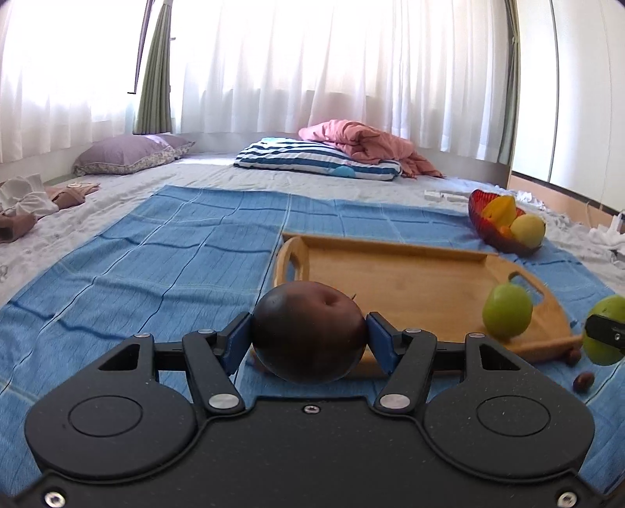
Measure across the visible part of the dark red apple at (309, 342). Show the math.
True size: about 4.8 cm
Endpoints: (309, 281), (309, 383)
Size in the image = 383 - 281 = 102 px
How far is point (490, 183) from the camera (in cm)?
172.0
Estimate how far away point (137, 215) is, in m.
0.49
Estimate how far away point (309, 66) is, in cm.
146.8
